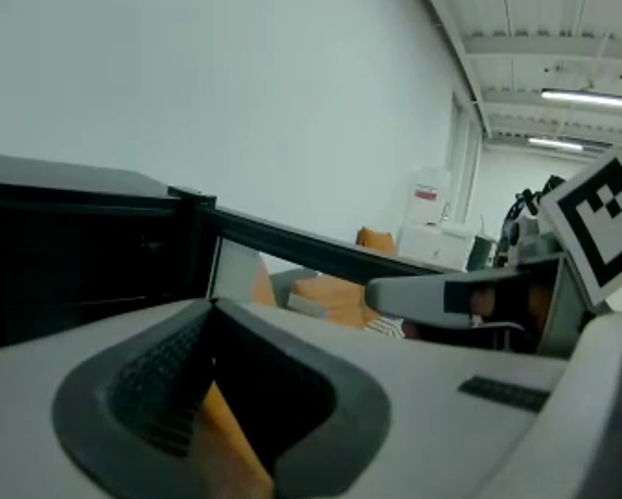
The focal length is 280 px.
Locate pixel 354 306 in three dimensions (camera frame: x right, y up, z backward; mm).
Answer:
(219, -287, -1517)

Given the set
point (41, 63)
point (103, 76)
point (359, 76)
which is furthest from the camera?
point (359, 76)

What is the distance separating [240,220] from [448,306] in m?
0.30

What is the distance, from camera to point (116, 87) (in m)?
0.49

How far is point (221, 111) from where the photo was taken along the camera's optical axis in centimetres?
77.6

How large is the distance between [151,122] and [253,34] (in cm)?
49.6

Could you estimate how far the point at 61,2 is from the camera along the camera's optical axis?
28.3 cm

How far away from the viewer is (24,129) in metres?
0.35

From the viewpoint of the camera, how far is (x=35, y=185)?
235 millimetres

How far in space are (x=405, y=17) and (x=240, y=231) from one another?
7.329ft

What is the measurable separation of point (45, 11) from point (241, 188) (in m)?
0.82

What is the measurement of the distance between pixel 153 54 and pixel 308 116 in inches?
28.37

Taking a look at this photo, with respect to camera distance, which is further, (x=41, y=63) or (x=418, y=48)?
(x=418, y=48)

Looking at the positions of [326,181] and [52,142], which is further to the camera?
[326,181]

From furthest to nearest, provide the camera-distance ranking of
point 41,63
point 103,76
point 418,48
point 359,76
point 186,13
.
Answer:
point 418,48 → point 359,76 → point 186,13 → point 103,76 → point 41,63

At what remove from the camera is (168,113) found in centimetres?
63.5

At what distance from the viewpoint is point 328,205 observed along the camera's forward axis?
4.811ft

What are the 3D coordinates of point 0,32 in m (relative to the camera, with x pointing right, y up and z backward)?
(-0.618, 0.423, -0.210)

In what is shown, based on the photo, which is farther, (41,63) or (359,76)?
(359,76)

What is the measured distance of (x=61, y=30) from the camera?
31.8cm

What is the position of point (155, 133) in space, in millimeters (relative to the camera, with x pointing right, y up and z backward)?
(-414, 308, -629)

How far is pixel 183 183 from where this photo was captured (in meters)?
0.77

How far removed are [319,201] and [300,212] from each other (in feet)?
0.46
